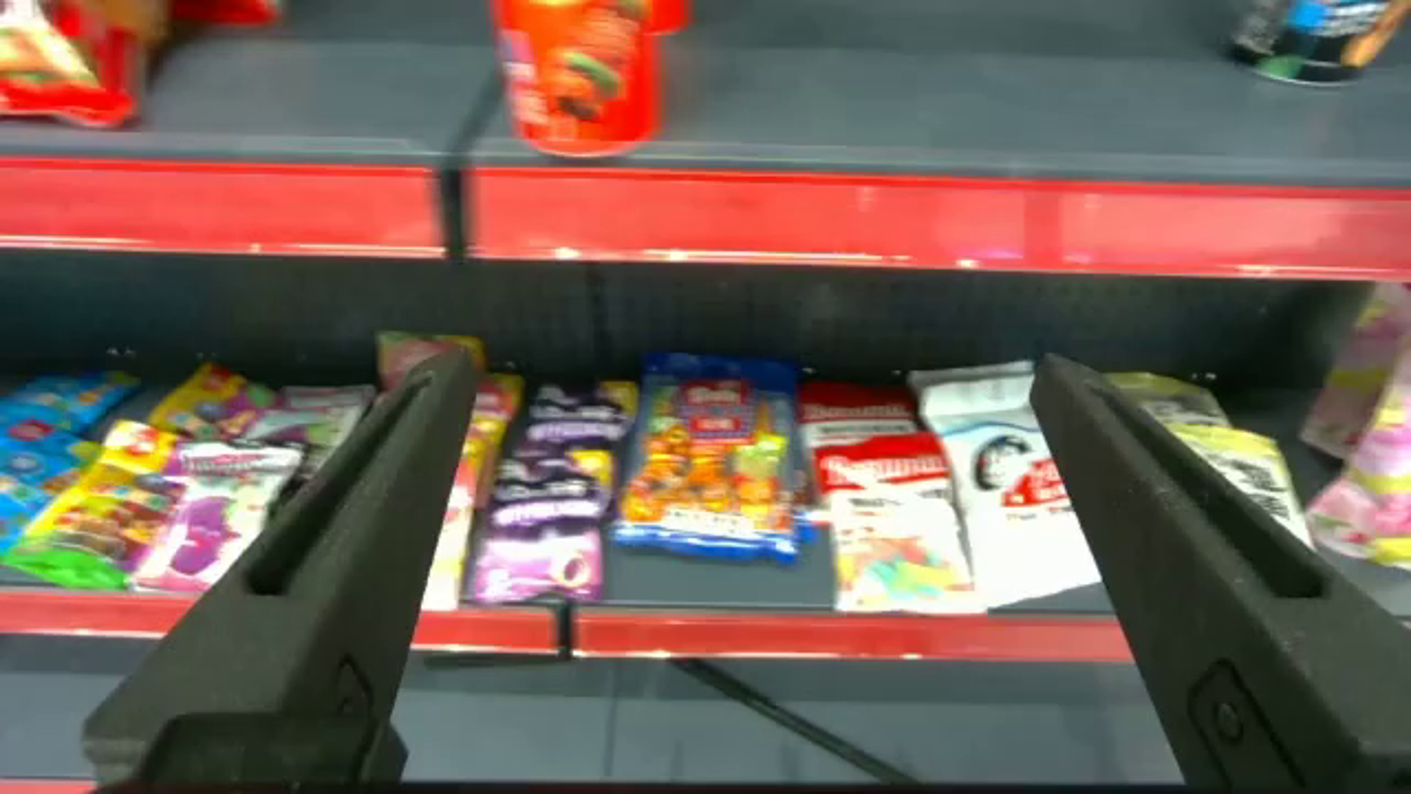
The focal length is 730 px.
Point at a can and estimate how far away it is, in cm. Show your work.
Position in the image: (576, 43)
Edge pixels: (505, 78), (655, 78)
Size in the image = 655 - 505 = 150 px
Physical size ≈ 6.4 cm
Distance = focal length · physical size / size in the image = 730 · 6.4 / 150 = 31.1 cm
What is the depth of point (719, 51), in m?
0.410
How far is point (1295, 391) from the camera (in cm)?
78.1
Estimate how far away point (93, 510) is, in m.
0.682
